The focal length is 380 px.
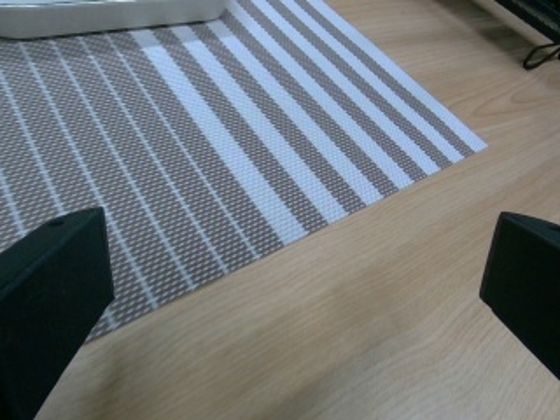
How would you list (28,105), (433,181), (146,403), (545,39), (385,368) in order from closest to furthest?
(146,403), (385,368), (28,105), (433,181), (545,39)

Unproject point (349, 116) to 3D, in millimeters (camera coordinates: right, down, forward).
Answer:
(36, -49, 202)

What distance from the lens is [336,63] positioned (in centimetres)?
23.1

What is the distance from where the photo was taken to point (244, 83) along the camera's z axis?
193 millimetres

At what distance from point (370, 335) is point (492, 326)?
5.2 centimetres

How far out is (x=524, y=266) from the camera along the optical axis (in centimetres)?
8.2

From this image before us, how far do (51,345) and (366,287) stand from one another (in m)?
0.105

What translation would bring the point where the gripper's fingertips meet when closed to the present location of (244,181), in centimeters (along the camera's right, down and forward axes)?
(-1.9, -1.9, 4.1)

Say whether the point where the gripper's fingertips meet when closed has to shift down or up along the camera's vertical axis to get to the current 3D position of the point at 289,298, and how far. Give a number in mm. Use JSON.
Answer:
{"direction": "down", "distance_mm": 22}

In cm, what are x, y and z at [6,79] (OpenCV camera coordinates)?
(-11.4, -5.4, 15.1)

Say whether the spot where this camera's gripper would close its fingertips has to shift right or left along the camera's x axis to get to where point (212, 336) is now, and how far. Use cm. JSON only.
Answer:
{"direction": "left", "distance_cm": 2.4}

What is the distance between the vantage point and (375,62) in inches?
9.64

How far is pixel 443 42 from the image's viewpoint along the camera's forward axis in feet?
0.964

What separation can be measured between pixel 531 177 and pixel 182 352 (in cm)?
20.6

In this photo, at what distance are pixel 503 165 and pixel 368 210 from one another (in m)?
0.103

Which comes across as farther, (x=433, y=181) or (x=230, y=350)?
(x=433, y=181)

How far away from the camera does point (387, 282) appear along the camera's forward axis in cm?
14.5

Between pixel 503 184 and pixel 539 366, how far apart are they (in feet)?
0.317

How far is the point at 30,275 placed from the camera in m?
0.059

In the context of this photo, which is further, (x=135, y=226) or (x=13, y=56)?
(x=13, y=56)

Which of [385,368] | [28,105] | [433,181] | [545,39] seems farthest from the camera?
[545,39]

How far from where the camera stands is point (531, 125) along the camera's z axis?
0.828 ft

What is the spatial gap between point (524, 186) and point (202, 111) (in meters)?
0.173

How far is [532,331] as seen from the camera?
80 mm

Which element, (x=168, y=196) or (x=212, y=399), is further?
(x=168, y=196)

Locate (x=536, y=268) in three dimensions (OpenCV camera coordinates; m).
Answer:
(0.052, 0.012, 0.079)

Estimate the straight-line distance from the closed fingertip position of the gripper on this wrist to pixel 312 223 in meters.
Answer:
0.039
